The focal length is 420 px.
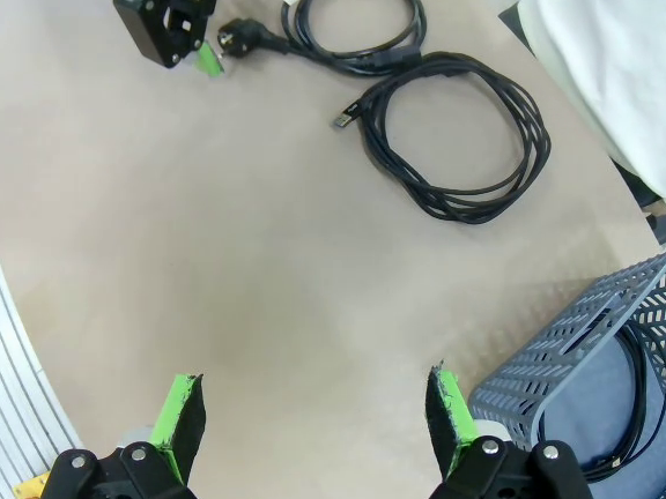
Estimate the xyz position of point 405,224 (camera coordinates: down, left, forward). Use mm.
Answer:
(-21, -61, 350)

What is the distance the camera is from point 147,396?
0.304 meters

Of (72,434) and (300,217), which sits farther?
(72,434)

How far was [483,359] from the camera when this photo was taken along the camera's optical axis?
33.2 cm

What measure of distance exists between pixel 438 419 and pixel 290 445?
9.02 inches

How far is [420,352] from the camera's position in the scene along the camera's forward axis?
1.081 feet

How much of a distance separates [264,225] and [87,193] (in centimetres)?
17.1

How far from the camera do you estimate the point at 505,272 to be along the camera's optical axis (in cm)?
35.0

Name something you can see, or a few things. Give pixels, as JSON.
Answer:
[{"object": "USB cable", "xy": [458, 208]}]

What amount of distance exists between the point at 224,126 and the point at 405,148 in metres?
0.163

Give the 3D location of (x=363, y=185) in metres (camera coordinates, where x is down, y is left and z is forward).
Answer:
(-0.055, -0.026, 0.355)

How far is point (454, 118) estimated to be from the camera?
14.82 inches

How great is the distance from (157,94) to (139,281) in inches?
7.11

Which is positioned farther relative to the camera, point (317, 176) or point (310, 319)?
point (317, 176)

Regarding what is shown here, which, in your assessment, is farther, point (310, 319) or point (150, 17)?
point (310, 319)

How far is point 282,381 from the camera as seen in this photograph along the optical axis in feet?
1.038

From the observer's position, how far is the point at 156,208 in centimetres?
33.7

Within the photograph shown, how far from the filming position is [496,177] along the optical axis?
0.368 metres
